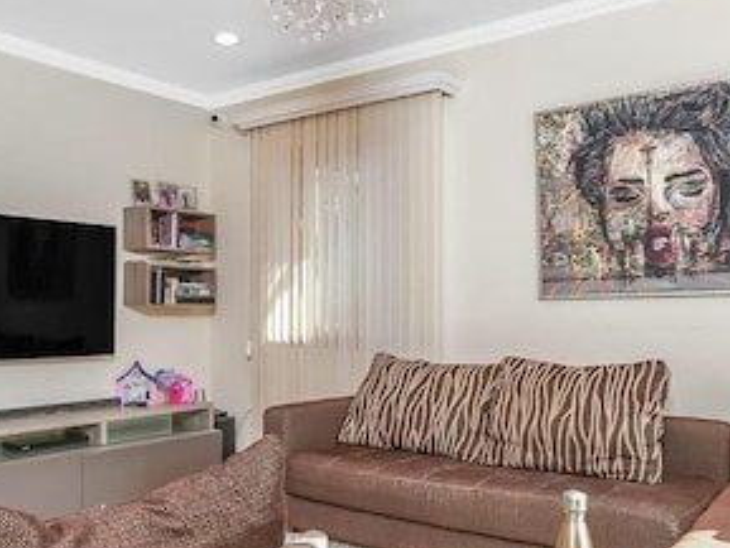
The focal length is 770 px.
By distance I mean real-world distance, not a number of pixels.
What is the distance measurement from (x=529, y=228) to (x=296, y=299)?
1.54m

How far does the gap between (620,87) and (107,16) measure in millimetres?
2508

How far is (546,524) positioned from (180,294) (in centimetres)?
286

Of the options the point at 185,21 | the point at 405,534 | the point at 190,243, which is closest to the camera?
the point at 405,534

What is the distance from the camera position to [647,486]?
289 centimetres

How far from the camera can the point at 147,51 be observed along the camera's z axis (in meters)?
4.36

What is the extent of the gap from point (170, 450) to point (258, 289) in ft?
3.95

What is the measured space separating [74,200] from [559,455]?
2991 mm

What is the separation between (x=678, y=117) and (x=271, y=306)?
257 centimetres

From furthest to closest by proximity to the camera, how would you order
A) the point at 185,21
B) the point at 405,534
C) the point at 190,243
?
the point at 190,243 → the point at 185,21 → the point at 405,534

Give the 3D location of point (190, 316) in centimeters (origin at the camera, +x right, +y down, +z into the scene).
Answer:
(-116, 29, 506)

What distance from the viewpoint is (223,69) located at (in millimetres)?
4684

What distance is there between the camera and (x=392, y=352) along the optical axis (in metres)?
4.33

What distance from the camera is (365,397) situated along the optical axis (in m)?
3.85

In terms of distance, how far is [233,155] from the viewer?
5144 millimetres

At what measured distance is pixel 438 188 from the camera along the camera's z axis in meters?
4.20

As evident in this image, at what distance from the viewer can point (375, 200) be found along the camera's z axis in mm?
4408

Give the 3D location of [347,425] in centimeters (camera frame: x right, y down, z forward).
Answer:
(-9, 77, 384)

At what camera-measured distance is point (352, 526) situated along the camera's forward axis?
3.34 meters

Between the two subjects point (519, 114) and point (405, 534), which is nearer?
point (405, 534)

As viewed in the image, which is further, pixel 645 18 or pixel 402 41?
pixel 402 41

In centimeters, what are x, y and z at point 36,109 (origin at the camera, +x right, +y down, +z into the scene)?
(-180, -89, 422)
